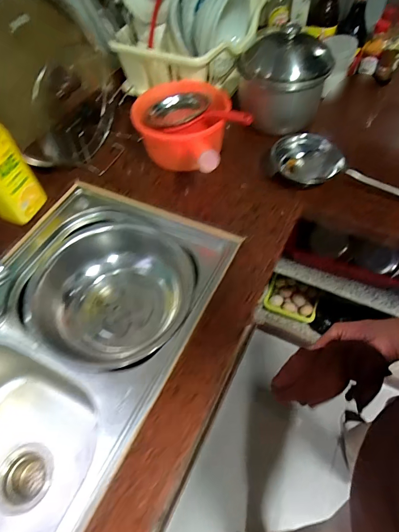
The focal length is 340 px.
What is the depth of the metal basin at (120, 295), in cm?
71.4
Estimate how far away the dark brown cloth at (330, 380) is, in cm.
43.3
